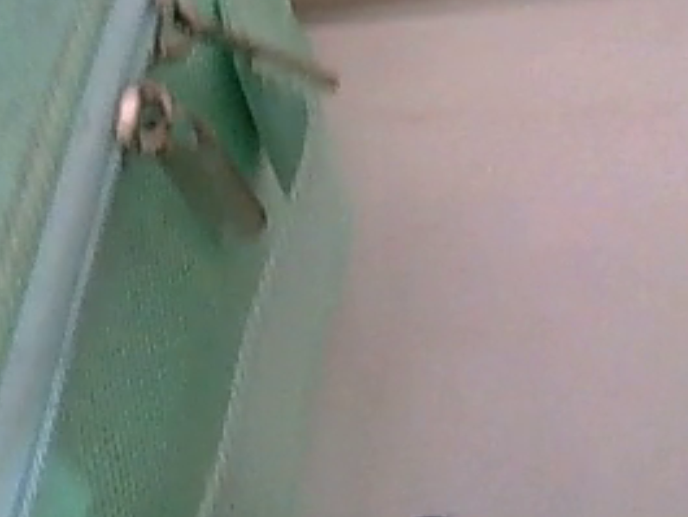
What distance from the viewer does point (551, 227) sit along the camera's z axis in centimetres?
20.9

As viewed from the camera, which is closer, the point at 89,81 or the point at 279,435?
the point at 89,81

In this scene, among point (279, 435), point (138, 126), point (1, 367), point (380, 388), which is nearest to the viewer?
point (1, 367)

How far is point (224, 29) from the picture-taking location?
161 mm

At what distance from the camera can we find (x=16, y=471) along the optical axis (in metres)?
0.117

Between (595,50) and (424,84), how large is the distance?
3.9 cm

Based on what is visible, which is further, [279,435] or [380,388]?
[380,388]

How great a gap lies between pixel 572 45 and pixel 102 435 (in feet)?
0.481

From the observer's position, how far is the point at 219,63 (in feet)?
0.538

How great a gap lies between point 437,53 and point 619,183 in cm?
5.6

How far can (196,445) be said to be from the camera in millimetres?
149

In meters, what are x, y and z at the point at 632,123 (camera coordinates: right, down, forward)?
(0.060, -0.028, 0.216)

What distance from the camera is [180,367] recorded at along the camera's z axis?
14.8 cm

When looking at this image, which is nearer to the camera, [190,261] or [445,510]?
[190,261]

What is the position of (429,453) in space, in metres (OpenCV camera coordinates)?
(0.016, 0.037, 0.193)

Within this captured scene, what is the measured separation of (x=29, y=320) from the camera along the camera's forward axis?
0.124 metres

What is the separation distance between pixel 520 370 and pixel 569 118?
0.059 m

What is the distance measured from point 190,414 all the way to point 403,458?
0.059m

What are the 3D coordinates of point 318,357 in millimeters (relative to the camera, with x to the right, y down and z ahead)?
(-5, 19, 200)

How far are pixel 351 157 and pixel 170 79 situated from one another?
0.278 ft

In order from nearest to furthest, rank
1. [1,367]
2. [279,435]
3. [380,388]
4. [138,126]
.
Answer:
[1,367], [138,126], [279,435], [380,388]

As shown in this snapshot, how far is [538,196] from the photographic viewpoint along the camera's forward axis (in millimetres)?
214

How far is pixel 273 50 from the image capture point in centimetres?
16.7
